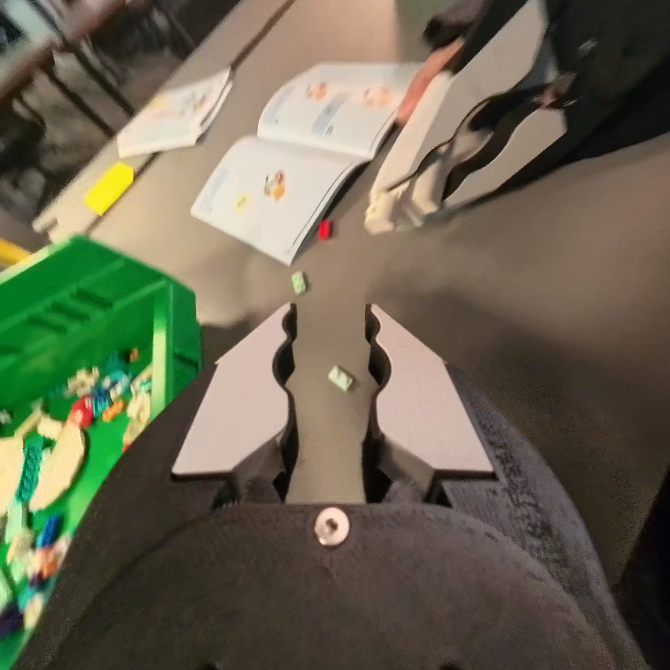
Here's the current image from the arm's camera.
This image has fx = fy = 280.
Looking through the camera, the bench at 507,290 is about 6.8 inches away.
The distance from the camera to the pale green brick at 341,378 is 7.2 inches.
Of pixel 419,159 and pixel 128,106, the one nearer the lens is pixel 419,159.
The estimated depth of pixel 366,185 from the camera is 9.7 inches.
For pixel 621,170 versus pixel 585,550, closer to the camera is pixel 585,550.
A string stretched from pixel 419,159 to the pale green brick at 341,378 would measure 5.3 inches.
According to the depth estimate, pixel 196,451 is 2.6 inches from the camera.
